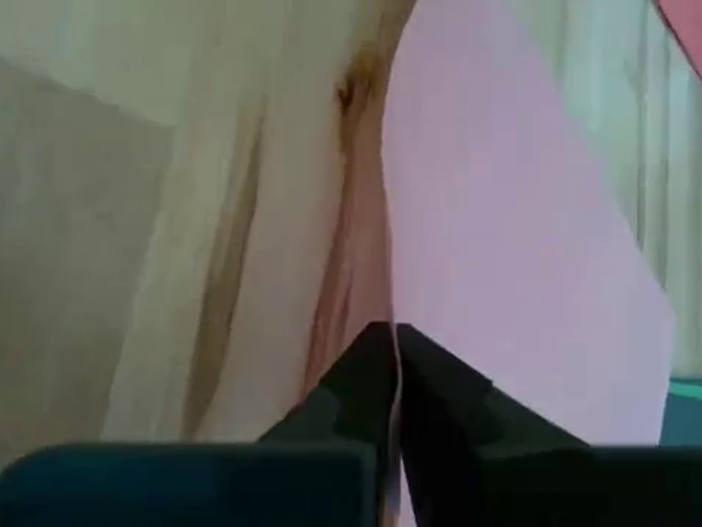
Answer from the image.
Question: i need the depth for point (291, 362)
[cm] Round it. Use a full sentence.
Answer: From where the picture was taken, point (291, 362) is about 14 cm away.

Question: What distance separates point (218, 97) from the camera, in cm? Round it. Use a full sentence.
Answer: Seen from the camera, point (218, 97) lies at a depth of 13 cm.

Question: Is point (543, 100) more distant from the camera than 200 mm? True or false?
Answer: True.

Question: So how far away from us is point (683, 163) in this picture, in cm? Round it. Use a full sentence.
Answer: From the viewpoint of this photo, point (683, 163) is 39 cm away.

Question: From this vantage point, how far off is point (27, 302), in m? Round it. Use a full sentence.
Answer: The estimated depth of point (27, 302) from the camera is 0.10 m.

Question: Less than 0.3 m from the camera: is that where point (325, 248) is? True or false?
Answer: True.

